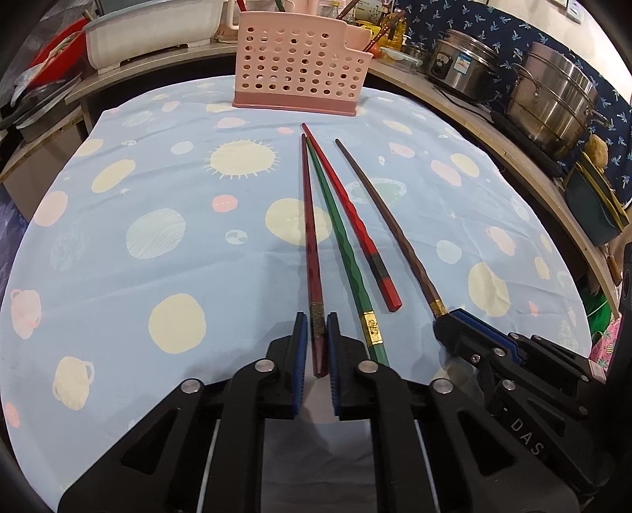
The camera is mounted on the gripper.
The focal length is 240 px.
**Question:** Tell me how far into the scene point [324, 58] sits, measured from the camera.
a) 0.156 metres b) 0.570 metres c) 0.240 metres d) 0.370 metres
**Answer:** c

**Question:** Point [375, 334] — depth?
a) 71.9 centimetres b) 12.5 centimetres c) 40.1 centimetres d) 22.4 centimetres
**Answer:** b

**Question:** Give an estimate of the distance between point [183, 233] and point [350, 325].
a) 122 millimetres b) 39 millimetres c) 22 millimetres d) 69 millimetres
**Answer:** a

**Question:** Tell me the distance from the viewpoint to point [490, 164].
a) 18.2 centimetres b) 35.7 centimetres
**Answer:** b

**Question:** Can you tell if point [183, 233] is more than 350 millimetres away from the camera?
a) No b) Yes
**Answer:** a

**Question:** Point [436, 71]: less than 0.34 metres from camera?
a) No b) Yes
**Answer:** a

